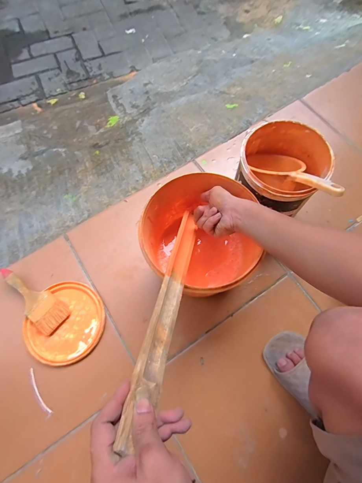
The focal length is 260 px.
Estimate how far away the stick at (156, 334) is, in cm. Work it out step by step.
Edge pixels: (189, 212), (123, 457)
Physical size ≈ 36.9 cm
Size in pixels = √((189 − 123)² + (457 − 212)²) = 254 px
Depth = focal length × physical size ÷ size in pixels = 260 × 36.9 ÷ 254 = 37.8 cm
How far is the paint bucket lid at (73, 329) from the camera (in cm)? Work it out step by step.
Edge pixels: (64, 281), (64, 366)
Physical size ≈ 18.7 cm
Size in pixels = 366 − 281 = 85 px
Depth = focal length × physical size ÷ size in pixels = 260 × 18.7 ÷ 85 = 57.2 cm
